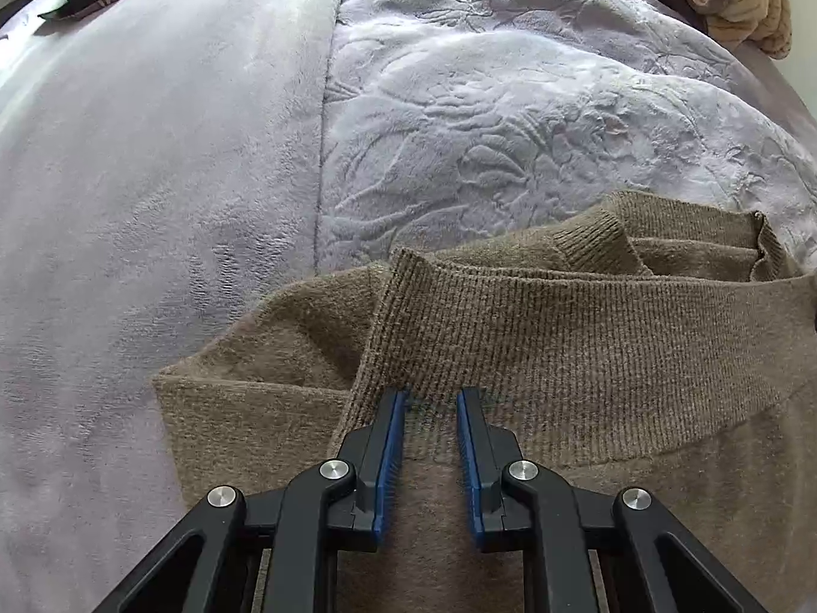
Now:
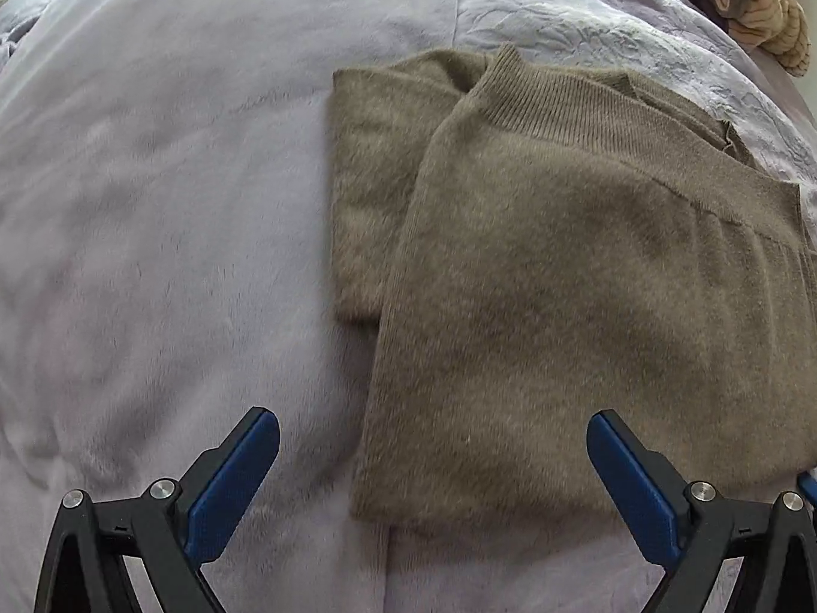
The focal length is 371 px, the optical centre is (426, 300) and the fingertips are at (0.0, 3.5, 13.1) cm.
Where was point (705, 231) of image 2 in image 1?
[729, 455]
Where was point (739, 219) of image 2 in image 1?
[773, 398]
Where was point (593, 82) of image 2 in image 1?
[563, 277]
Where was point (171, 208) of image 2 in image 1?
[79, 561]
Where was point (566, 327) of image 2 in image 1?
out of view
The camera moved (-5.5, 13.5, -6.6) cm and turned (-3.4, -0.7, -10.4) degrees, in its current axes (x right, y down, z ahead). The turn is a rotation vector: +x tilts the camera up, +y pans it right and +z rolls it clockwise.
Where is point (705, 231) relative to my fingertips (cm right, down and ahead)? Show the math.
Same point in image 1: (729, 455)
Lens distortion: too large to triangulate
Estimated depth ≈ 18.7 cm
Right of the camera ≈ 18.1 cm
Down from the camera ≈ -4.4 cm
Offset = (right, down, depth) − fingertips = (18.1, -4.4, 18.7) − (0.0, 3.5, 13.1) = (18.1, -7.9, 5.6) cm
Would closing now pinch that exact spot? no
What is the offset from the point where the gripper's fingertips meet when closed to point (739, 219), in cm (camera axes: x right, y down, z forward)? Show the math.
Same point in image 1: (773, 398)
Lens distortion: too large to triangulate
Estimated depth ≈ 19.3 cm
Right of the camera ≈ 22.8 cm
Down from the camera ≈ -5.9 cm
Offset = (right, down, depth) − fingertips = (22.8, -5.9, 19.3) − (0.0, 3.5, 13.1) = (22.8, -9.4, 6.2) cm
Would closing now pinch that exact spot? no
